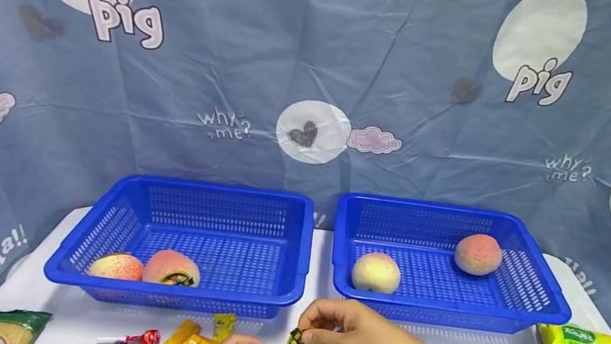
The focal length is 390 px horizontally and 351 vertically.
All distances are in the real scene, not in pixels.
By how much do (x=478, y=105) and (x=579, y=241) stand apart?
1.267 ft

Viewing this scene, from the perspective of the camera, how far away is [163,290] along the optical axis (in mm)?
498

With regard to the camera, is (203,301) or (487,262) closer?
(203,301)

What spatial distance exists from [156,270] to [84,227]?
0.442ft

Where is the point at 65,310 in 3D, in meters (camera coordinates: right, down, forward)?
(-0.355, 0.227, 0.564)

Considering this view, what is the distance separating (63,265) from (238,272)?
255mm

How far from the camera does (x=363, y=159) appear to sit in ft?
2.258

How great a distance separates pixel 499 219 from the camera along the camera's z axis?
0.713 metres

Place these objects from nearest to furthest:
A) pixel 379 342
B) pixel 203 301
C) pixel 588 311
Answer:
1. pixel 379 342
2. pixel 203 301
3. pixel 588 311

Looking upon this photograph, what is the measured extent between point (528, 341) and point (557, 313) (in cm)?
10.5

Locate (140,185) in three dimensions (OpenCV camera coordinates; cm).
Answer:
(-29.5, 2.7, 70.2)

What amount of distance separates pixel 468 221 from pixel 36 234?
78.4 cm

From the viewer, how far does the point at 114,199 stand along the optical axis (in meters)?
0.649

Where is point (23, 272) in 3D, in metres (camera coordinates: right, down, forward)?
(-0.458, 0.182, 0.629)

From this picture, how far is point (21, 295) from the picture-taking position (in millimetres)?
581

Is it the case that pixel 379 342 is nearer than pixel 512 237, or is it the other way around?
pixel 379 342

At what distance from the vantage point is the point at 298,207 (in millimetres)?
705

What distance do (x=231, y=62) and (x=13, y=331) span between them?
1.639 ft

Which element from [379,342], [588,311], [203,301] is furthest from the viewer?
[588,311]

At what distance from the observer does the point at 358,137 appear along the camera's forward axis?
66.3cm

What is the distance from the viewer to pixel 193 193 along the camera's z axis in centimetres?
70.4

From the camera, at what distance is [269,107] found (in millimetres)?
631
